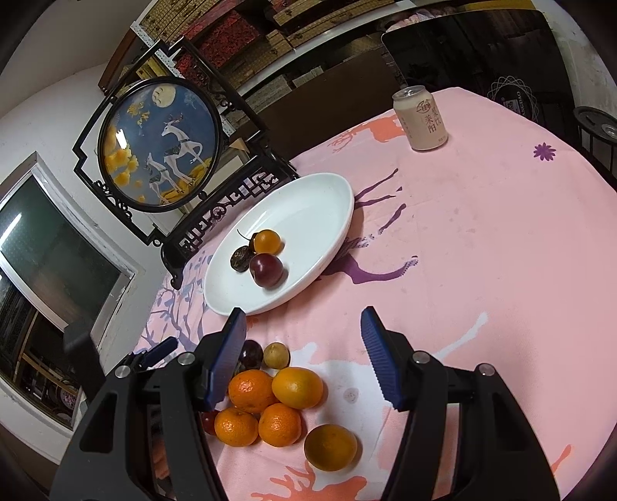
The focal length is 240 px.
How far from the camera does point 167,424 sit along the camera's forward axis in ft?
0.15

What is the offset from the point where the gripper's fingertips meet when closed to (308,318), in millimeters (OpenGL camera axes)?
(2, -31, -104)

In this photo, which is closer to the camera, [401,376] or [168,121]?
[401,376]

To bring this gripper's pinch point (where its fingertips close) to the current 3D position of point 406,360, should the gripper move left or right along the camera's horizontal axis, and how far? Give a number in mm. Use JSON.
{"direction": "right", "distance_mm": 37}

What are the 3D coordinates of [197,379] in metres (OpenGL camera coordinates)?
(-0.039, -0.046, -0.070)

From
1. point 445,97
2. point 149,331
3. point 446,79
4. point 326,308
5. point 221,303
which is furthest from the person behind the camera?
point 446,79

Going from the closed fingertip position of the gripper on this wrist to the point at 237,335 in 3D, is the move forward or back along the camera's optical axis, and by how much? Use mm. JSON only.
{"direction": "back", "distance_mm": 24}

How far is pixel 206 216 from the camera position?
522 mm

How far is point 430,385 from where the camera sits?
6.1 centimetres

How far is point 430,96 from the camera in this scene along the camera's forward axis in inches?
9.56

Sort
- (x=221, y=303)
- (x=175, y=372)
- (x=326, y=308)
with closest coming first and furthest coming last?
1. (x=175, y=372)
2. (x=326, y=308)
3. (x=221, y=303)

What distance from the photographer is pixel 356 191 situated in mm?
328

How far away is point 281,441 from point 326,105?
1.17 metres

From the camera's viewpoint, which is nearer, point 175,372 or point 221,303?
point 175,372

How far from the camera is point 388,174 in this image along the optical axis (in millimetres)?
311

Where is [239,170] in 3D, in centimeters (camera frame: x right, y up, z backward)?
(-14.2, 17.5, -47.6)

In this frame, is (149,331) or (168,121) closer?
(168,121)

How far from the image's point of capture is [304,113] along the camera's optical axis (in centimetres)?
100.6

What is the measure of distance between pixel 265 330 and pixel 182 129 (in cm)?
42.8

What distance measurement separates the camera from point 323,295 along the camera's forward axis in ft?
0.80

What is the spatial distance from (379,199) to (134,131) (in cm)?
50.5

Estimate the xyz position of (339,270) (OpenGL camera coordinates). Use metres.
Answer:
(0.036, -0.020, -0.252)

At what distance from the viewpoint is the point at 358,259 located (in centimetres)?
24.7

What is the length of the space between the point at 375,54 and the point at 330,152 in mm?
714

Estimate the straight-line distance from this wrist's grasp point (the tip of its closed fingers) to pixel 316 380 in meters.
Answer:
0.07

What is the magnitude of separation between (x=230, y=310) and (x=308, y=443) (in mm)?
192

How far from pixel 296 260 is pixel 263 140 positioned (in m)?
0.30
